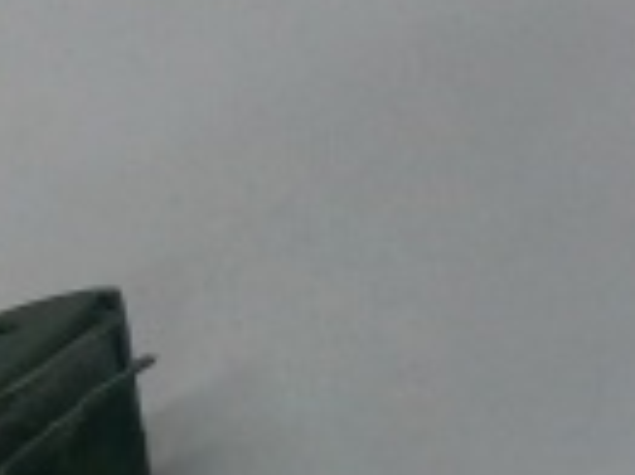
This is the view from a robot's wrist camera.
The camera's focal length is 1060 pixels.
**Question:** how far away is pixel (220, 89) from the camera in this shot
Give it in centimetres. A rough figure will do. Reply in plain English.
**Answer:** The distance between the lens and pixel (220, 89) is 13 cm.

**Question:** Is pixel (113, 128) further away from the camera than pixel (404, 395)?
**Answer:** yes

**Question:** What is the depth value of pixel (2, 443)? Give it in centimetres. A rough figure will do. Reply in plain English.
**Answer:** The range from the camera to pixel (2, 443) is 7 cm.

